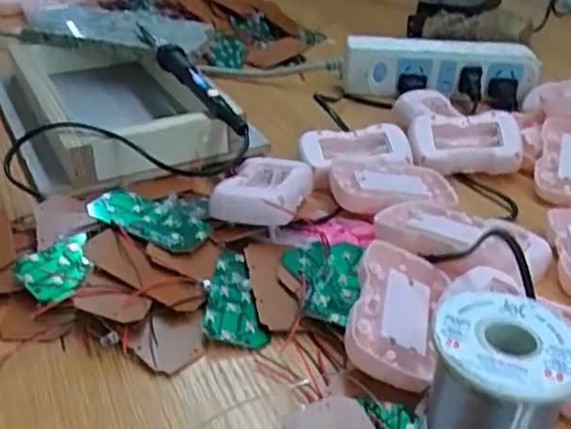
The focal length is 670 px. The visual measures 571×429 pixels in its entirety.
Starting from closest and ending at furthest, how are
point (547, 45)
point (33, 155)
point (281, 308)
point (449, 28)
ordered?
point (281, 308)
point (33, 155)
point (449, 28)
point (547, 45)

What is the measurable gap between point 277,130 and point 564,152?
13.47 inches

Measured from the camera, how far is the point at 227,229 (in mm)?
425

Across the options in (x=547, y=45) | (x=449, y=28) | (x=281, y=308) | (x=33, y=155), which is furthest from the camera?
(x=547, y=45)

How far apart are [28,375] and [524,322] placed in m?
0.238

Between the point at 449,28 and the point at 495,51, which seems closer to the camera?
the point at 495,51

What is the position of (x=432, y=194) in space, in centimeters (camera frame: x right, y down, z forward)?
(10.6, -1.4, 48.1)

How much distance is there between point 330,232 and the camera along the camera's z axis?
44.4 centimetres

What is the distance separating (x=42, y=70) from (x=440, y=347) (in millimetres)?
563

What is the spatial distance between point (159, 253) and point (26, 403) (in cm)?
11.1

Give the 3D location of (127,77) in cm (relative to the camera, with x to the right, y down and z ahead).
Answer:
(-16.2, -14.0, 68.3)

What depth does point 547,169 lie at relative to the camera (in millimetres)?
514

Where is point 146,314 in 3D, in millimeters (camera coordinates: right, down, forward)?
(-74, 53, 359)

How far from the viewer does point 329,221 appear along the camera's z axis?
455mm

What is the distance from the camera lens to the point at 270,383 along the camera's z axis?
329mm

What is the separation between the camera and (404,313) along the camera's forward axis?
1.132 ft

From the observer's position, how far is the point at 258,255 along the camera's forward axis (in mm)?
413

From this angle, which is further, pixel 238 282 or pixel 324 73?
pixel 324 73

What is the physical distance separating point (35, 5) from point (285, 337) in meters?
0.806

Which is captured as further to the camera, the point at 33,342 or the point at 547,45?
the point at 547,45

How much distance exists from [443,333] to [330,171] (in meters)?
0.230

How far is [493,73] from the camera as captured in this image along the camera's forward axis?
659 millimetres

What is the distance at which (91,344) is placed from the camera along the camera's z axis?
1.143 feet
